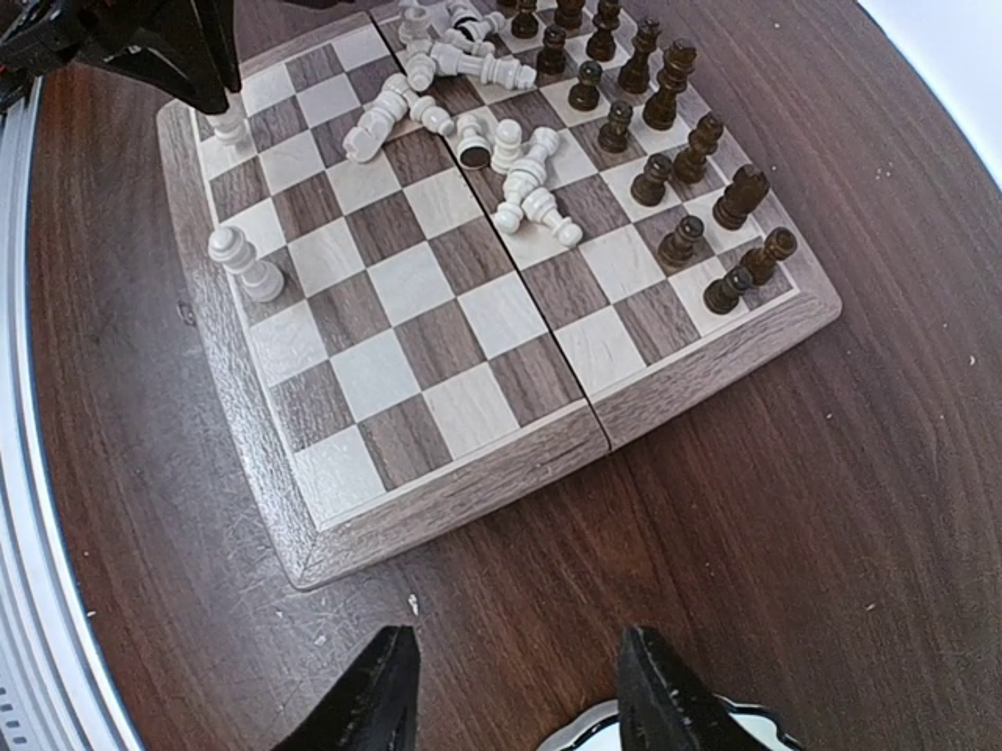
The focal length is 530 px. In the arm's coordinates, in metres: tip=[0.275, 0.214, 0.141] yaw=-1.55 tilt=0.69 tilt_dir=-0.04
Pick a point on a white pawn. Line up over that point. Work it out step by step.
White pawn: pixel (230, 251)
Where the gripper would land: (502, 580)
Gap right in the image ≈ -0.103 m
Gap up in the image ≈ 0.120 m
Image right, in the arm's axes = (cos(yaw), sin(yaw)) = (cos(-1.55), sin(-1.55)) = (0.021, -1.000)
Image up, in the arm's axes = (-sin(yaw), cos(yaw)) = (1.000, 0.021)
Move = gap right * image right + gap up * image up = -0.103 * (0.021, -1.000) + 0.120 * (1.000, 0.021) = (0.118, 0.106) m
Target = tip + move = (0.275, 0.214) + (0.118, 0.106) = (0.393, 0.320) m
Distance to move = sqrt(0.118^2 + 0.106^2) = 0.159 m
Already lined up (within 0.02 m)? 0.159 >= 0.02, so no
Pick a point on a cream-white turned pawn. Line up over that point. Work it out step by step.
Cream-white turned pawn: pixel (509, 132)
Where the gripper would land: (502, 580)
Gap right in the image ≈ 0.004 m
Gap up in the image ≈ 0.190 m
Image right, in the arm's axes = (cos(yaw), sin(yaw)) = (cos(-1.55), sin(-1.55)) = (0.021, -1.000)
Image up, in the arm's axes = (-sin(yaw), cos(yaw)) = (1.000, 0.021)
Move = gap right * image right + gap up * image up = 0.004 * (0.021, -1.000) + 0.190 * (1.000, 0.021) = (0.190, 0.000) m
Target = tip + move = (0.275, 0.214) + (0.190, 0.000) = (0.465, 0.214) m
Distance to move = sqrt(0.190^2 + 0.000^2) = 0.190 m
Already lined up (within 0.02 m)? 0.190 >= 0.02, so no
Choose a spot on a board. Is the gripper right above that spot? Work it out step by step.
Board: pixel (436, 368)
Where the gripper would land: (502, 580)
Gap right in the image ≈ -0.026 m
Gap up in the image ≈ 0.087 m
Image right, in the arm's axes = (cos(yaw), sin(yaw)) = (cos(-1.55), sin(-1.55)) = (0.021, -1.000)
Image up, in the arm's axes = (-sin(yaw), cos(yaw)) = (1.000, 0.021)
Move = gap right * image right + gap up * image up = -0.026 * (0.021, -1.000) + 0.087 * (1.000, 0.021) = (0.086, 0.028) m
Target = tip + move = (0.275, 0.214) + (0.086, 0.028) = (0.361, 0.242) m
Distance to move = sqrt(0.086^2 + 0.028^2) = 0.090 m
Lined up (within 0.02 m)? 0.090 >= 0.02, so no
